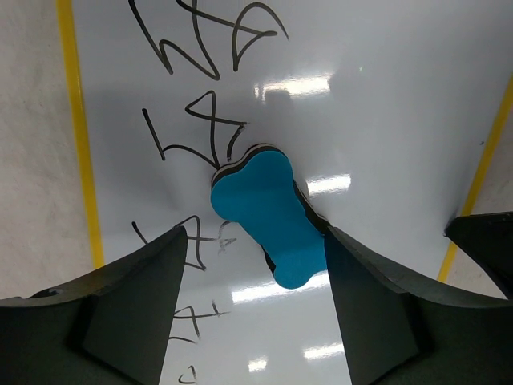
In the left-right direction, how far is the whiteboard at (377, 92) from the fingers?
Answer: 5.8 centimetres to the right
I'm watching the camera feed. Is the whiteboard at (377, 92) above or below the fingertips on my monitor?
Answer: Above
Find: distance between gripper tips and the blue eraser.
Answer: 2.3 centimetres
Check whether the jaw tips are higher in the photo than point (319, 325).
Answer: Yes
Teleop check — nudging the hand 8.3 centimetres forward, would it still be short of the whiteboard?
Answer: No
